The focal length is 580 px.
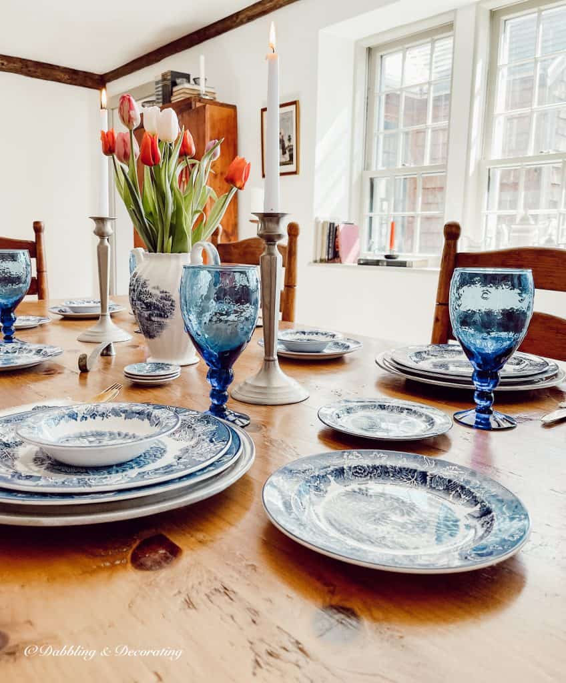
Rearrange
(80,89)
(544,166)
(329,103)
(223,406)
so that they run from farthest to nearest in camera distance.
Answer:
(80,89) > (329,103) > (544,166) > (223,406)

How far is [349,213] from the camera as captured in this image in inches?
153

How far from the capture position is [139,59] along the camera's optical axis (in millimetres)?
5102

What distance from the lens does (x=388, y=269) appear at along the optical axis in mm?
3344

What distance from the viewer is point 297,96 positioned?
3.72m

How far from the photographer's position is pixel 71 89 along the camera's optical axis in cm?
553

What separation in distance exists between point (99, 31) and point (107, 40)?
8.3 inches

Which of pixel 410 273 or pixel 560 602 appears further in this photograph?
pixel 410 273

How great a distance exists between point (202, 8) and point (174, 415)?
13.8 ft

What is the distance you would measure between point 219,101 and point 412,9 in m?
1.64

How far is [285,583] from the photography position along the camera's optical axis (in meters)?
0.36

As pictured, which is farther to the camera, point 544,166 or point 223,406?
point 544,166

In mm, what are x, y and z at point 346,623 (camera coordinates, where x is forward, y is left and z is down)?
(326, -36, 159)

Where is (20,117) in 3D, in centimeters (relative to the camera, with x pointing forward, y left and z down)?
(523, 238, -204)

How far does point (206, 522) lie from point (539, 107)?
3.11 meters

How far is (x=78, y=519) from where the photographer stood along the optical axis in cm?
39

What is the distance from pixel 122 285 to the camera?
5.98 m

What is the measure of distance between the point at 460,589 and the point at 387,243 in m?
3.52

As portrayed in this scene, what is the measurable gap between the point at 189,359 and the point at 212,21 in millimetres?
3991

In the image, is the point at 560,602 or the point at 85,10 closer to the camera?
the point at 560,602

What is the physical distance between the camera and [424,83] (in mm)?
3396

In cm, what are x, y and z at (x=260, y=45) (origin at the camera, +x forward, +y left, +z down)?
(393, 15, -202)

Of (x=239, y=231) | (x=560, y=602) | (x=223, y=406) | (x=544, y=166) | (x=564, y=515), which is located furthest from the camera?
(x=239, y=231)
